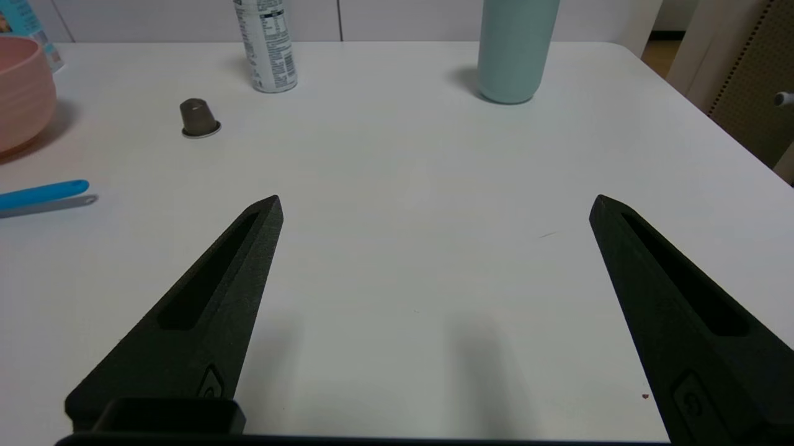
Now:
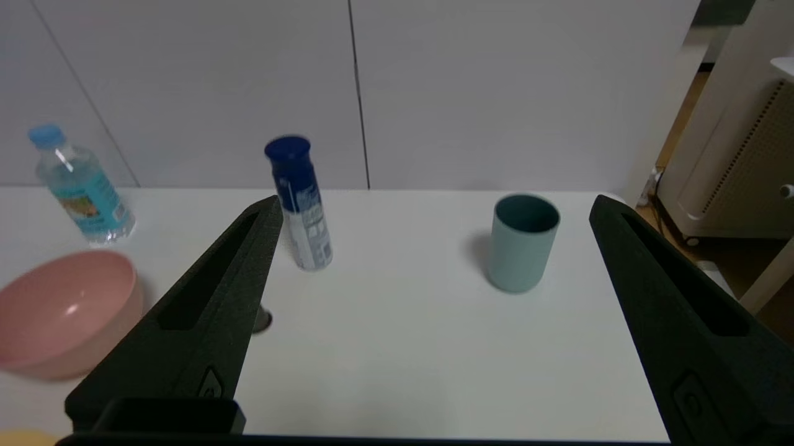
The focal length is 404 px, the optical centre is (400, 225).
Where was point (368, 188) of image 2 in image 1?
[340, 40]
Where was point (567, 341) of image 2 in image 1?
[570, 137]
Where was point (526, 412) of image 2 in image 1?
[527, 187]
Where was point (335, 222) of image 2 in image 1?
[301, 63]
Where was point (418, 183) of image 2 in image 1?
[396, 33]
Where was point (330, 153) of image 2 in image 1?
out of view
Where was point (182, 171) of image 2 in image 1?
[124, 20]
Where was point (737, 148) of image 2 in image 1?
[723, 73]
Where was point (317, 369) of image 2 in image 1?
[272, 161]
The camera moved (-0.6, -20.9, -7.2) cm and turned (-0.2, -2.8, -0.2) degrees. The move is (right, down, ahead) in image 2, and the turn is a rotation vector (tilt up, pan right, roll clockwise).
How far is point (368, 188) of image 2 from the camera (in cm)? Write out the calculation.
Same point in image 1: (340, 40)
Lens distortion: small
Corrected for the turn = (340, 40) rotated by (0.2, 2.8, 0.2) degrees = (361, 39)
Disparity in y = 39 - 188 = -149 px
Pixels from centre = 39 - 225 = -186 px
Depth = (focal length * move down - pixels from centre * move ahead) / disparity = (404 * (-20.9) - (-186) * (-7.2)) / (-149) = (-8443.6 - 1339.2) / (-149) = -9782.8 / (-149) = 65.7 cm
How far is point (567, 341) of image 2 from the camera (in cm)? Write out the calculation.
Same point in image 1: (570, 137)
Lens distortion: small
Corrected for the turn = (570, 137) rotated by (0.2, 2.8, 0.2) degrees = (594, 134)
Disparity in y = 134 - 341 = -207 px
Pixels from centre = 134 - 225 = -91 px
Depth = (focal length * move down - pixels from centre * move ahead) / disparity = (404 * (-20.9) - (-91) * (-7.2)) / (-207) = (-8443.6 - 655.2) / (-207) = -9098.8 / (-207) = 44.0 cm
